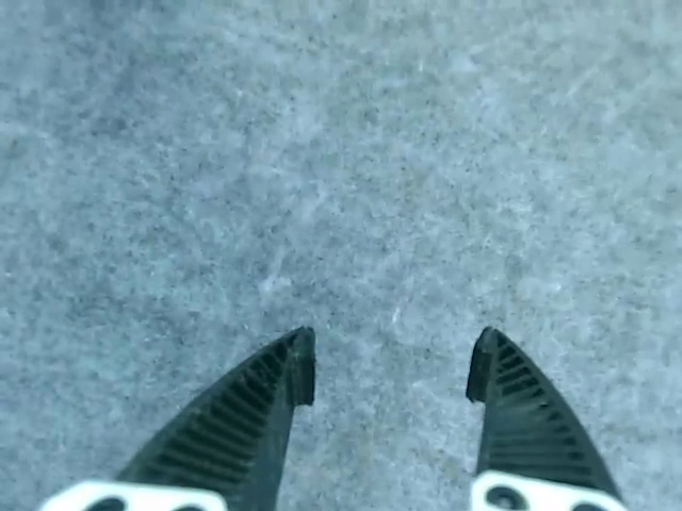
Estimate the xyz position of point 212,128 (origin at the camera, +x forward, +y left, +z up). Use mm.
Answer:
(146, 42, 39)

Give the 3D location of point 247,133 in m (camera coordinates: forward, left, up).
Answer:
(0.146, 0.032, 0.037)

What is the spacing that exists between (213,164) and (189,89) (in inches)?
0.97

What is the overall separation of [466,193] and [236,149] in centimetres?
7.1

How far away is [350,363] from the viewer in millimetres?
139

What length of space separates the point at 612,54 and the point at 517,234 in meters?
0.065

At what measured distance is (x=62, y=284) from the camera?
142 mm

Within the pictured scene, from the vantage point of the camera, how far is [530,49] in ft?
0.490

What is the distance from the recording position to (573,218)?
0.144 m

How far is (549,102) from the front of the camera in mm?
148

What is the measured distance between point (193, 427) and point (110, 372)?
66 mm

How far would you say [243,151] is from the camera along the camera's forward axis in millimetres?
145

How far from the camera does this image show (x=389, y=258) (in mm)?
142

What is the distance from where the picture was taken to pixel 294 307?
141mm

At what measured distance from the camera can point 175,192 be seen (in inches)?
5.68

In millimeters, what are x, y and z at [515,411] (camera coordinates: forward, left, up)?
(90, -30, -29)

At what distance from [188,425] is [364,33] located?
0.122 metres

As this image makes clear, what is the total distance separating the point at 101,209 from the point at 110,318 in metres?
0.033
